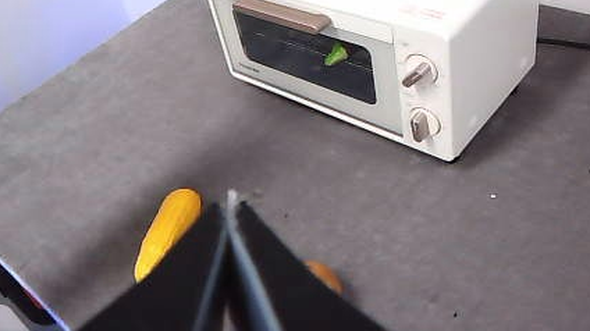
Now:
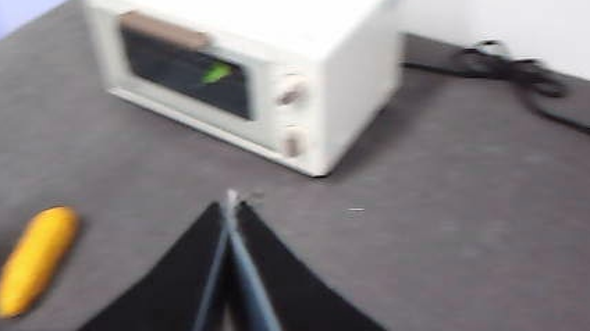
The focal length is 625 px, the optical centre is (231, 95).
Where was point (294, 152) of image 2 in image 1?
[420, 136]
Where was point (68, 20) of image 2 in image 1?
[189, 7]
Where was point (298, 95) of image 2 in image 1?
[422, 76]
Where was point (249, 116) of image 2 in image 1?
[371, 99]
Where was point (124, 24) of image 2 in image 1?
[241, 8]
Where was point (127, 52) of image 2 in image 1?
[246, 36]
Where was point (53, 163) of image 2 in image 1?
[178, 146]
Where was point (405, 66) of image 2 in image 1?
[545, 42]
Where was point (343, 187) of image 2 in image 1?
[477, 172]
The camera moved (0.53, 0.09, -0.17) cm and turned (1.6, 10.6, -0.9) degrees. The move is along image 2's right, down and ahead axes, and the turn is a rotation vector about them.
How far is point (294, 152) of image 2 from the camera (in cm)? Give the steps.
Match in image 1: (420, 136)
Lens distortion: small
Corrected for the turn = (420, 136) rotated by (-1.6, -10.6, 0.9) degrees = (299, 154)
Parallax in x = 299 − 294 = 5 px, too small to triangulate
Estimated depth ≈ 73.4 cm
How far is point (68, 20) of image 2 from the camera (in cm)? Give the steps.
Match in image 1: (189, 7)
Lens distortion: small
Corrected for the turn = (189, 7) rotated by (-1.6, -10.6, 0.9) degrees = (72, 21)
Parallax in x = 72 − 68 = 4 px, too small to triangulate
Estimated depth ≈ 113.4 cm
